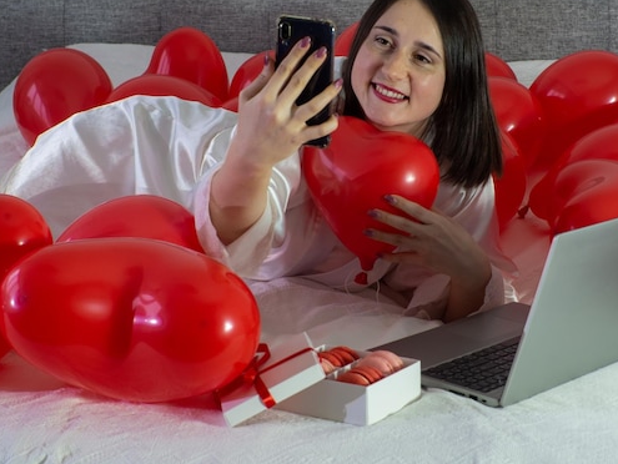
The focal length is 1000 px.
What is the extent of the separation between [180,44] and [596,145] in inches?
39.0

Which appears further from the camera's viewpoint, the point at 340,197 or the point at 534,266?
the point at 534,266

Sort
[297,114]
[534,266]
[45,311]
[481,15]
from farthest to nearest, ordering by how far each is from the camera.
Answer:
[481,15] > [534,266] > [297,114] > [45,311]

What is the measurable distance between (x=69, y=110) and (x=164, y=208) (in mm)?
879

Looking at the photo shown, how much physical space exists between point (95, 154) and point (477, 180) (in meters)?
0.65

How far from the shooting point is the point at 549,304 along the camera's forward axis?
3.47 ft

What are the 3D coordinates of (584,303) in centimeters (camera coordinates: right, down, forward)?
(31, 8, 113)

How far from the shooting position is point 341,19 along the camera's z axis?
8.87 feet

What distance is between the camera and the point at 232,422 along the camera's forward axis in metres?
1.05

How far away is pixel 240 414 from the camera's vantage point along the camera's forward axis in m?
1.05

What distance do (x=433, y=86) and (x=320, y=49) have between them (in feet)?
1.51

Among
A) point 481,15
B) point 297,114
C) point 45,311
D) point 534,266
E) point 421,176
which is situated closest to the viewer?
point 45,311

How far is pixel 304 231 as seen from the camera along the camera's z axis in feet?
5.47

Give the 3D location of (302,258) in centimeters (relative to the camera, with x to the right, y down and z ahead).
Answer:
(-1, 4, 168)

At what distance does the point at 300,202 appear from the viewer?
5.31ft

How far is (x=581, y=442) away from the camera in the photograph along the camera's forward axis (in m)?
1.02

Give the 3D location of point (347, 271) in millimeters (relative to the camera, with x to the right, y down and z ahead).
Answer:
(64, 65, 1672)

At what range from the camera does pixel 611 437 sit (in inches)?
40.6

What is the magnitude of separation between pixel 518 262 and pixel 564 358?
63cm

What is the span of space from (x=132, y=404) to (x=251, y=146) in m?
0.36

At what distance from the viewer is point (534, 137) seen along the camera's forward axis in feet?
6.53

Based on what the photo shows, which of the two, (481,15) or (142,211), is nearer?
(142,211)

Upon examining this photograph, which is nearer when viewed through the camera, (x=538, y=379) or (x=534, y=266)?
(x=538, y=379)
